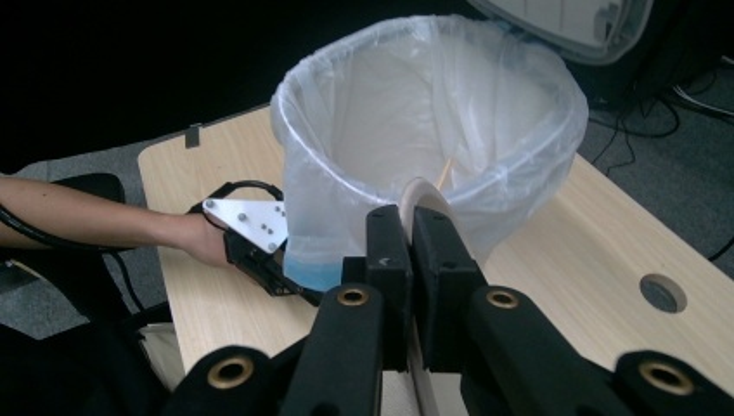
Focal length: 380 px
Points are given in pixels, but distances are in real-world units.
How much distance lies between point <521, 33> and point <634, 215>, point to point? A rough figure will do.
Just about 34 cm.

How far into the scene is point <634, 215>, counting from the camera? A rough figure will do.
50 cm from the camera.

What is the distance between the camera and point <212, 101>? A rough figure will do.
Around 133 cm.

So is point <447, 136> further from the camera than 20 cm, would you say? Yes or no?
Yes

